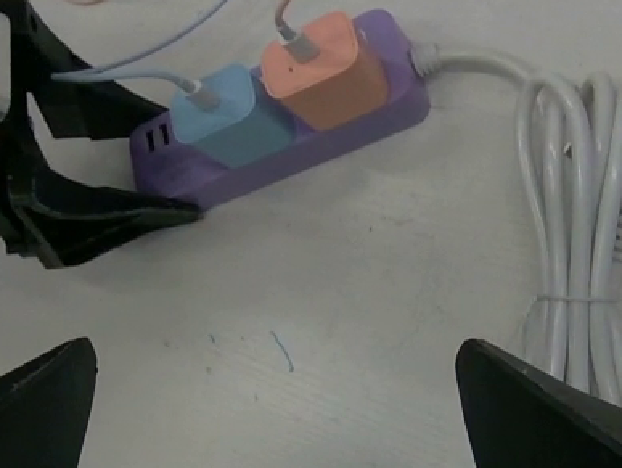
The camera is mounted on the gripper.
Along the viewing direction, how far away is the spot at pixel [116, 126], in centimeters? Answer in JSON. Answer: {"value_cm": 34.2}
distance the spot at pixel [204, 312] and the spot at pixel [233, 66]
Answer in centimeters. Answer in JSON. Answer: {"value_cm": 13.9}
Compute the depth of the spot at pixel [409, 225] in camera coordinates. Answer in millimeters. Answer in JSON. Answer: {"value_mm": 305}
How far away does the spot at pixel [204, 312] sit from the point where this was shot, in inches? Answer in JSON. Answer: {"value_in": 13.7}
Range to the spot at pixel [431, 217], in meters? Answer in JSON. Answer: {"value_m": 0.301}
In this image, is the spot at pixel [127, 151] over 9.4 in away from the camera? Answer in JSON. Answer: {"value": true}
